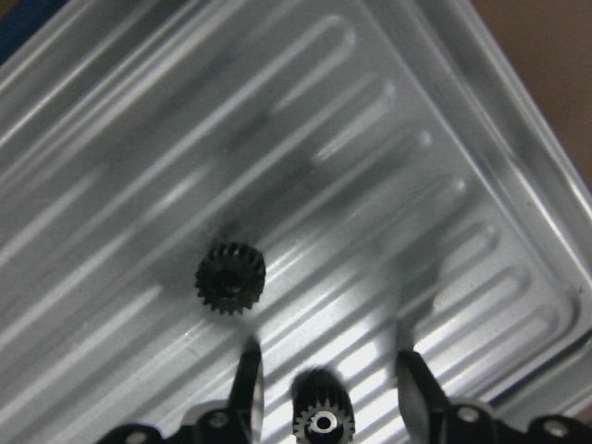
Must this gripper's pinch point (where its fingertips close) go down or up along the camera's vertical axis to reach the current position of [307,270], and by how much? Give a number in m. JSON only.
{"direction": "up", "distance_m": 0.042}

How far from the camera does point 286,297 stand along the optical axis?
14.3cm

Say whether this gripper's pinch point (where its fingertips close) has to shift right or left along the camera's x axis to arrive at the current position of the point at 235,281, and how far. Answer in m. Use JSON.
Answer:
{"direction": "left", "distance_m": 0.031}

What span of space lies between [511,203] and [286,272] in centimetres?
7.6

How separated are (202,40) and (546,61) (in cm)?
10.4

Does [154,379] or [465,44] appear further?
[154,379]

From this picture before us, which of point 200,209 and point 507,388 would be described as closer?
point 200,209

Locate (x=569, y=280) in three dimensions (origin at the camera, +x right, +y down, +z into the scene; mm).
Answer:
(93, 20, 146)

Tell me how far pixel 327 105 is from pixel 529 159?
0.212 ft

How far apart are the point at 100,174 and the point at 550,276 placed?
150 millimetres

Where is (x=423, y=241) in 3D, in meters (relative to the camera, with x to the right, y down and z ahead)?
(0.041, 0.007, 0.141)

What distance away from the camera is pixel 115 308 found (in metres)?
0.14

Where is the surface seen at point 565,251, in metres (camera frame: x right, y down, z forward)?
(0.090, 0.010, 0.143)

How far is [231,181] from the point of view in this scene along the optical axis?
133 mm

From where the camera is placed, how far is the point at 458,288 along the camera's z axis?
145 mm

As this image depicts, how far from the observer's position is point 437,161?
135 mm

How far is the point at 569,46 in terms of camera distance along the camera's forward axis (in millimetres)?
131

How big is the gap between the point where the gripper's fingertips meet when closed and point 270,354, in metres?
0.03

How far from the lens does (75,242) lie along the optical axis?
0.445 feet

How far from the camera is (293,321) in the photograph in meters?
0.14

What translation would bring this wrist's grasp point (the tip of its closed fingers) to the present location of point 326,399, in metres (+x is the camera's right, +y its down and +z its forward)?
(-0.002, 0.001, -0.018)

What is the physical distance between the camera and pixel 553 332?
0.15m

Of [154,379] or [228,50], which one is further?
[154,379]

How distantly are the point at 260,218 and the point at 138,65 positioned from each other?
0.188ft

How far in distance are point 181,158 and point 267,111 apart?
3.0cm
